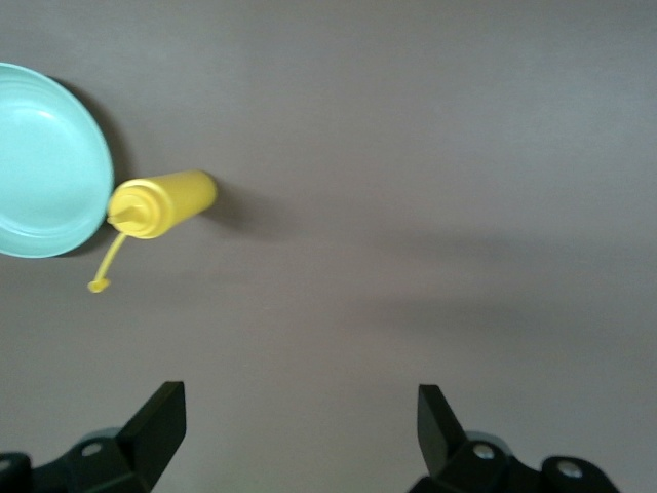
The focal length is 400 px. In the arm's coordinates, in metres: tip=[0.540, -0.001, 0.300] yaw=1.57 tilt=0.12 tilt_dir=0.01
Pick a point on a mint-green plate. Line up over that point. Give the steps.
Mint-green plate: pixel (41, 165)
Spot straight below the gripper: (318, 239)
Gap right in the image ≈ -0.301 m
Gap up in the image ≈ 0.089 m
Image right, in the arm's axes = (cos(yaw), sin(yaw)) = (cos(1.57), sin(1.57)) = (0.001, 1.000)
Image up, in the arm's axes = (-sin(yaw), cos(yaw)) = (-1.000, 0.001)
Move = gap right × image right + gap up × image up = -0.301 × (0.001, 1.000) + 0.089 × (-1.000, 0.001) = (-0.089, -0.301) m
New position = tip + move = (0.540, -0.001) + (-0.089, -0.301) = (0.451, -0.302) m
Length of the move = √((-0.089)² + (-0.301)²) = 0.314 m
Lined up already (within 0.02 m)? 0.314 ≥ 0.02, so no
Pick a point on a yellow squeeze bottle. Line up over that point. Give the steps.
Yellow squeeze bottle: pixel (165, 201)
Spot straight below the gripper: (318, 239)
Gap right in the image ≈ -0.118 m
Gap up in the image ≈ 0.061 m
Image right, in the arm's axes = (cos(yaw), sin(yaw)) = (cos(1.57), sin(1.57)) = (0.001, 1.000)
Image up, in the arm's axes = (-sin(yaw), cos(yaw)) = (-1.000, 0.001)
Move = gap right × image right + gap up × image up = -0.118 × (0.001, 1.000) + 0.061 × (-1.000, 0.001) = (-0.061, -0.118) m
New position = tip + move = (0.540, -0.001) + (-0.061, -0.118) = (0.479, -0.119) m
Length of the move = √((-0.061)² + (-0.118)²) = 0.133 m
Lined up already (within 0.02 m)? 0.133 ≥ 0.02, so no
